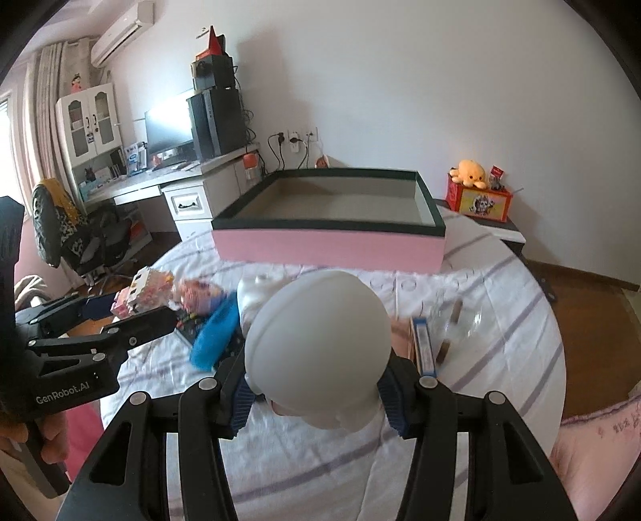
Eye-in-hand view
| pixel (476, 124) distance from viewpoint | 90 centimeters. |
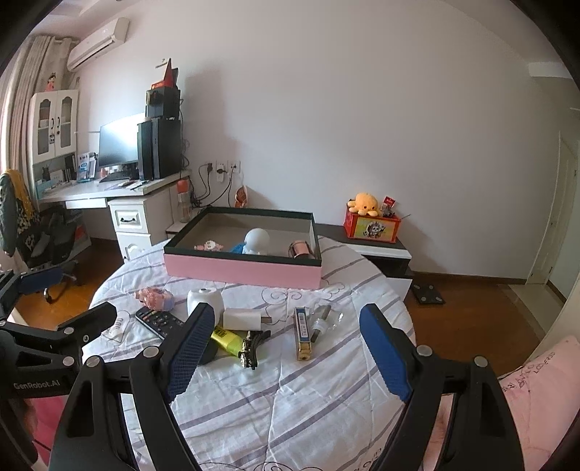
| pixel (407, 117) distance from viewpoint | 113 centimeters. |
